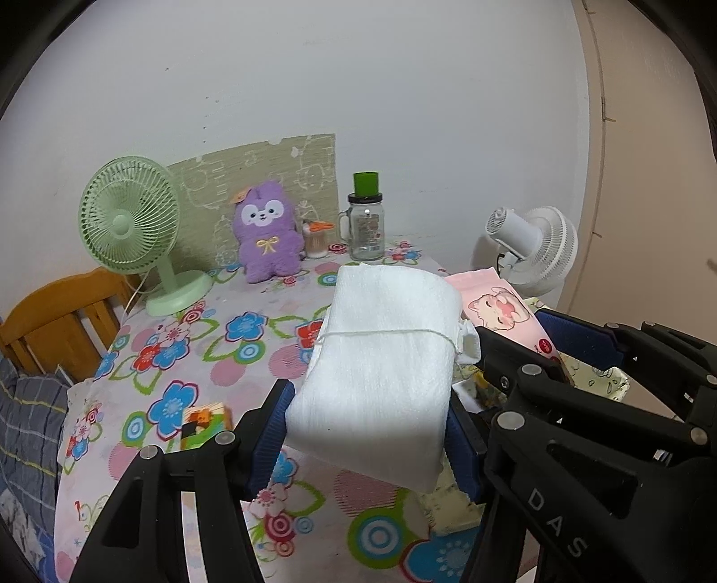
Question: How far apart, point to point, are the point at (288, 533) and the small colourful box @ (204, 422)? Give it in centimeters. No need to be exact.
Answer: about 14cm

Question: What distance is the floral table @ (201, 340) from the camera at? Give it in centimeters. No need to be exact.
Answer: about 39cm

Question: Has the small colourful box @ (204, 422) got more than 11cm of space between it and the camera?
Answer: yes

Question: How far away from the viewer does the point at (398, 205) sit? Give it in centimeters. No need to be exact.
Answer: about 70cm

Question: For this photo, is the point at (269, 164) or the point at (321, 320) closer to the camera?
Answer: the point at (321, 320)

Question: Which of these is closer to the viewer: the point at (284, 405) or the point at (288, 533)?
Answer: the point at (284, 405)

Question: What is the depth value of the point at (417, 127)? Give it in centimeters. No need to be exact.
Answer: about 59cm

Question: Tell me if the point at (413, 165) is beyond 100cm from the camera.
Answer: no

